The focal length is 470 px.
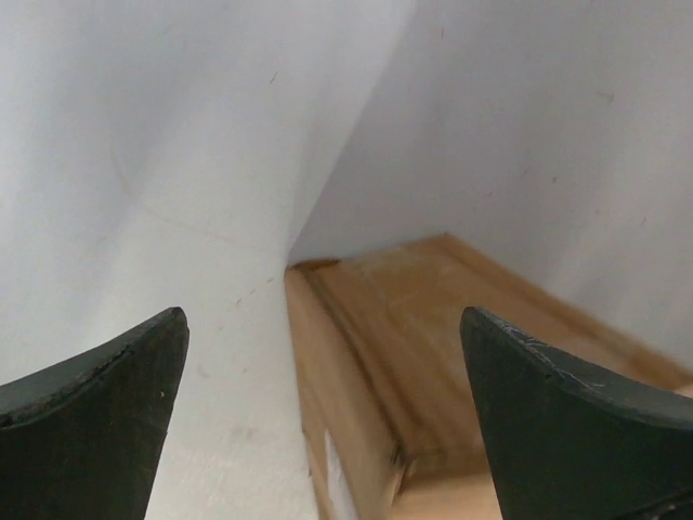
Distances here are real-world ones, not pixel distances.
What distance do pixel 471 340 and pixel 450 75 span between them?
244 mm

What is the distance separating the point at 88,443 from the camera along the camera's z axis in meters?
0.09

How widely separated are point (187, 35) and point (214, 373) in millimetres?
231

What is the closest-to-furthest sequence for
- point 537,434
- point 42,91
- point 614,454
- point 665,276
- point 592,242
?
point 614,454 < point 537,434 < point 42,91 < point 592,242 < point 665,276

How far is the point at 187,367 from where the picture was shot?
1.113 ft

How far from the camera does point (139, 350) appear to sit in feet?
0.36

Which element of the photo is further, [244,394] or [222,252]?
[244,394]

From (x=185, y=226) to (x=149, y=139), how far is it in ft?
0.20

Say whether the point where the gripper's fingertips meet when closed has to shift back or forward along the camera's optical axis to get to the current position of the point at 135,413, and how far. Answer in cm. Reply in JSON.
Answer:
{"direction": "back", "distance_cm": 4.2}

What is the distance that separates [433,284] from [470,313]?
0.484 ft

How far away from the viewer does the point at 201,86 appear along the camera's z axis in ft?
0.94

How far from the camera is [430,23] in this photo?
31.2 cm

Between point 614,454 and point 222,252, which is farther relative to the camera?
point 222,252

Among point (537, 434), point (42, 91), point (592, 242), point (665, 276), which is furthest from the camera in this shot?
point (665, 276)

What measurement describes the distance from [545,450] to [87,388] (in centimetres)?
9.0

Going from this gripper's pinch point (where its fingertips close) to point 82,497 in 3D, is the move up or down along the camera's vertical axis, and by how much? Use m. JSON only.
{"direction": "down", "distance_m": 0.026}

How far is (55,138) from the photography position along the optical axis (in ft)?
0.89

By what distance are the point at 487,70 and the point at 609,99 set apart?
108 mm

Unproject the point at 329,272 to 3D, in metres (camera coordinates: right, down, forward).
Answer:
(-0.012, 0.009, 0.320)

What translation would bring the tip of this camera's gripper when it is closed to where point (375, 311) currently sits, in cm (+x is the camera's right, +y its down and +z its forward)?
(2.3, 1.1, 11.1)

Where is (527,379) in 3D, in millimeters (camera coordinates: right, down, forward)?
(39, 26, 101)

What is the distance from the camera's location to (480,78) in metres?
0.33

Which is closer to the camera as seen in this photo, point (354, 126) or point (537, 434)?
point (537, 434)

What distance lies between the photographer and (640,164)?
390 mm

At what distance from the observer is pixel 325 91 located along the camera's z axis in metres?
0.31

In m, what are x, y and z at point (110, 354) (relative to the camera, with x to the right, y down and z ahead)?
(-0.052, 0.021, 0.101)

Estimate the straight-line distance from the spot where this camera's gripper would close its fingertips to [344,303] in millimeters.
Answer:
122
